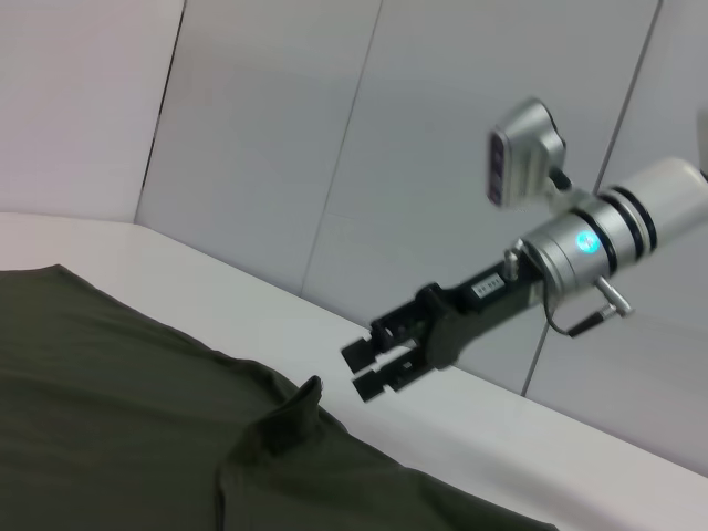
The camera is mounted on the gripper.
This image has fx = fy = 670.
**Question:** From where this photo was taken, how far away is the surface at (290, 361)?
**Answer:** 75.1 centimetres

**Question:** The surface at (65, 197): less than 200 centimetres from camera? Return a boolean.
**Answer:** true

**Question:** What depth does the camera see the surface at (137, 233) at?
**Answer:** 114.9 centimetres

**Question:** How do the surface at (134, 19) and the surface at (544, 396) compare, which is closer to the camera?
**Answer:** the surface at (544, 396)

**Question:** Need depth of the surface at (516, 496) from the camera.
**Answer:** 57.3 centimetres

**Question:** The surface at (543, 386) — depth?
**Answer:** 86.7 centimetres

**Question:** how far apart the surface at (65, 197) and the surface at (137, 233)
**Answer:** 12.5 centimetres

